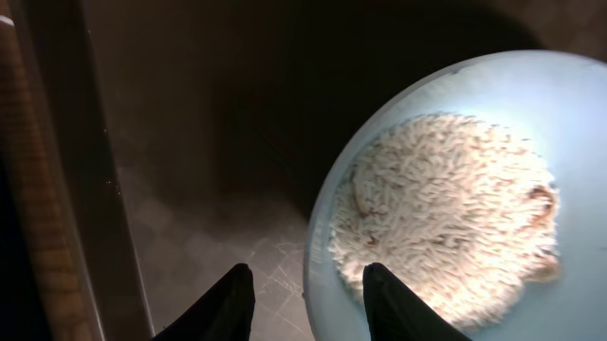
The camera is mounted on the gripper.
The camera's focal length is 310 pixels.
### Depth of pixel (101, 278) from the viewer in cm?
12.1

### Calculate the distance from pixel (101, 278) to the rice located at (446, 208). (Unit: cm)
14.1

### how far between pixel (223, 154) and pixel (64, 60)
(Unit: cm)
6.8

